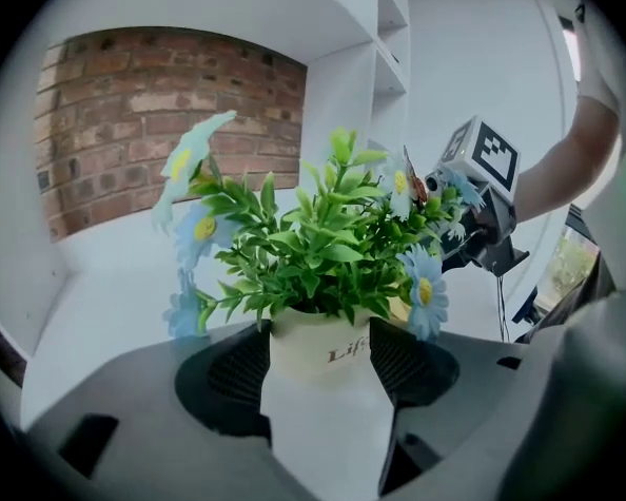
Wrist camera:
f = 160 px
Operator: Compute the depth difference, the spot at <397, 135> minus the spot at <388, 363>.
[A] 15.7 inches [B] 8.0 inches [C] 30.5 inches
Robot: A
Operator: In this image, which is closer: the spot at <238, 330> or the spot at <262, 176>?
[A] the spot at <262, 176> [B] the spot at <238, 330>
Robot: B
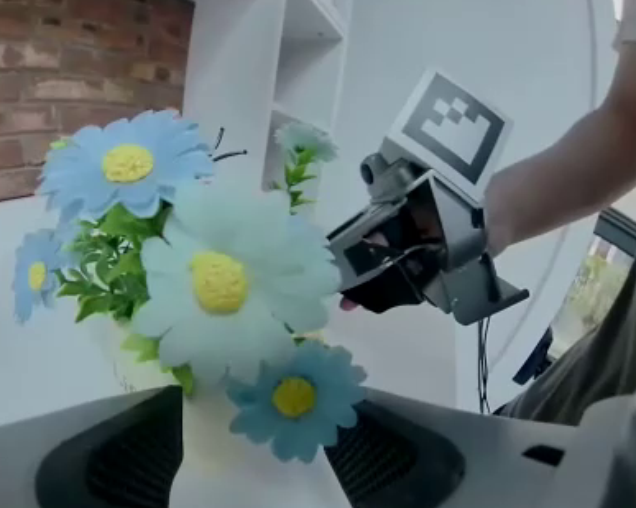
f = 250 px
Operator: Compute the depth difference, the spot at <299, 119> minus the spot at <451, 249>.
[A] 9.0 inches [B] 13.3 inches
Robot: B
Operator: In this image, which is closer: the spot at <311, 66> or the spot at <459, 255>?
[A] the spot at <459, 255> [B] the spot at <311, 66>
Robot: A
